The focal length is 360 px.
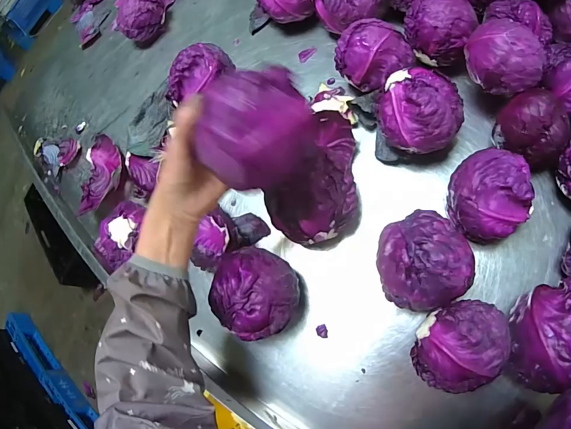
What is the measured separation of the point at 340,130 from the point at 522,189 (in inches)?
9.37

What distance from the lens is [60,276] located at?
1.57 m

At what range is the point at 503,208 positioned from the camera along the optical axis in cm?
34.0

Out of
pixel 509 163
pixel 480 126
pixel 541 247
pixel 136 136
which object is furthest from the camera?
pixel 136 136

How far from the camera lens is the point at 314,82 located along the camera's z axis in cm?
52.9

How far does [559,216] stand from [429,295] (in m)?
0.24

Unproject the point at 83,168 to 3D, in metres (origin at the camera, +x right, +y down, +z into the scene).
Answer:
(-0.420, -0.085, 0.654)

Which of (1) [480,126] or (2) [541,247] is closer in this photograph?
(2) [541,247]

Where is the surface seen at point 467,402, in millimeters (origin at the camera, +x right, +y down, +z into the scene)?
(211, 238, 360)

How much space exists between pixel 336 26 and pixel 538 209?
391 millimetres

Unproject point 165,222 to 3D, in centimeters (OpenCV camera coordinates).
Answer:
(-11.3, 0.8, 32.4)

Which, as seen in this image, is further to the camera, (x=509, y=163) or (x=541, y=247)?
(x=541, y=247)

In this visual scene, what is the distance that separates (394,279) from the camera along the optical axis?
0.35m

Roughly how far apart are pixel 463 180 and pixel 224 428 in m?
1.00

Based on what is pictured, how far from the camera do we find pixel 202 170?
329mm

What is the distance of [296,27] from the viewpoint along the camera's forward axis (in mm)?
567

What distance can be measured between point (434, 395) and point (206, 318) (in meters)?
0.33

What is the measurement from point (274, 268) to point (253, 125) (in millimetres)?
188

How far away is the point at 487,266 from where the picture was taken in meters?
0.40

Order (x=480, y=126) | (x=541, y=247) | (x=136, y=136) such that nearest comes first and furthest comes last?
(x=541, y=247) < (x=480, y=126) < (x=136, y=136)

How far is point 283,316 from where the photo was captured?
0.39m

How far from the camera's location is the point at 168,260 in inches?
12.88
